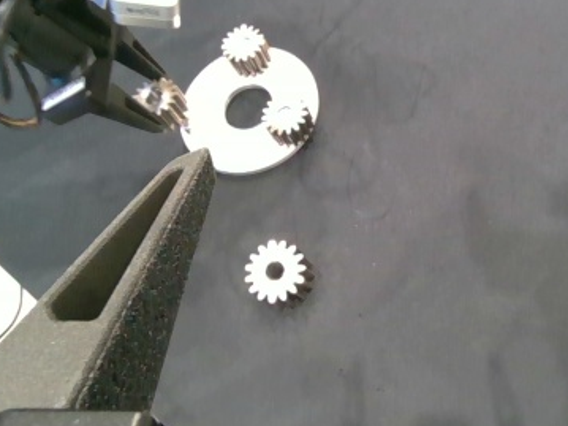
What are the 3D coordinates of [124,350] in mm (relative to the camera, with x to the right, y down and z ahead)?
(-23, 21, 83)

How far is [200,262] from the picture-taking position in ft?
1.553

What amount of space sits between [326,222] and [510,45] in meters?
0.243

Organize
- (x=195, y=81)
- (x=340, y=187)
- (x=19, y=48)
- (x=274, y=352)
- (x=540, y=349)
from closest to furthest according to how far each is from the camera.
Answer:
(x=19, y=48) < (x=540, y=349) < (x=274, y=352) < (x=340, y=187) < (x=195, y=81)

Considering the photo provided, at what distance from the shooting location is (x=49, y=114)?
37.3cm

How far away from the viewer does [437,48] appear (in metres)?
0.475

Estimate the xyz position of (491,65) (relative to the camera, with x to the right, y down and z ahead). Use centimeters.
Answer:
(19.4, -13.8, 45.3)

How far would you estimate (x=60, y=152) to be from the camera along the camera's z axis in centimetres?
56.0

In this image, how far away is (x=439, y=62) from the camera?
1.539 feet

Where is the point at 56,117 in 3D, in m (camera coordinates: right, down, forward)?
(-0.153, -0.066, 0.375)

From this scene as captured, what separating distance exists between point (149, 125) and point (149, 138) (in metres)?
0.104

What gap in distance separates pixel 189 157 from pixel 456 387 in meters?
0.333

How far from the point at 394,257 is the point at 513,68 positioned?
0.210 meters

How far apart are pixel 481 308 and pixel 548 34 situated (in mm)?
268

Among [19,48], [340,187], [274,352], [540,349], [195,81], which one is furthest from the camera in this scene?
[195,81]

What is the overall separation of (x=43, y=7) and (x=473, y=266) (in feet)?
1.161

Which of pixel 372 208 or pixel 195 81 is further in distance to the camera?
pixel 195 81

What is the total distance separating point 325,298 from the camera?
1.410 feet

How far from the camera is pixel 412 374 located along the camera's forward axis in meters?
0.391

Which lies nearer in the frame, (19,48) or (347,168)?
(19,48)

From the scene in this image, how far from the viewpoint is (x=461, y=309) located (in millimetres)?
395

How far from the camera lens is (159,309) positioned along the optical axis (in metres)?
0.096
